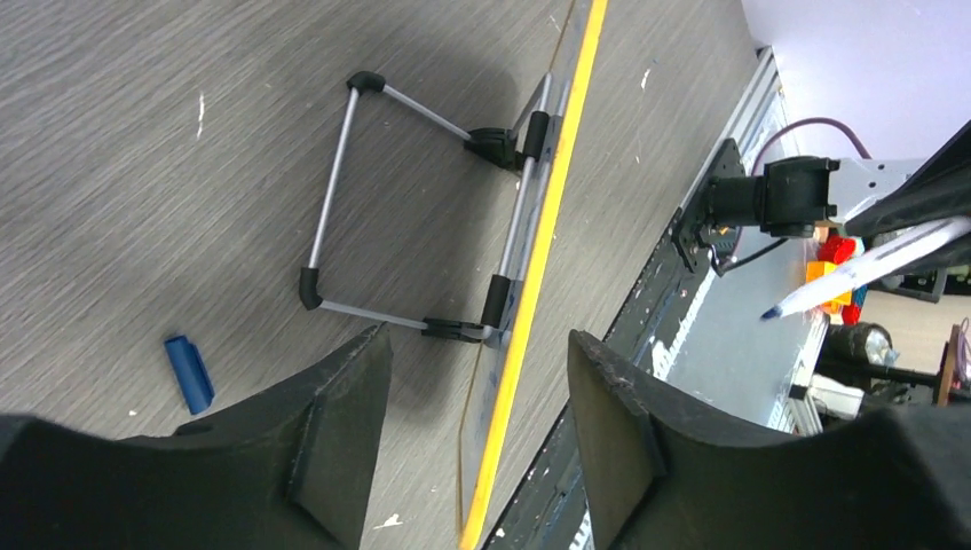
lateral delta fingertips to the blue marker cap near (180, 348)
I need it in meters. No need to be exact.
My estimate is 0.16 meters left.
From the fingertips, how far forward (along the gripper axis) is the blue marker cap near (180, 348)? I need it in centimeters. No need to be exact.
Roughly 5 centimeters ahead of the tips.
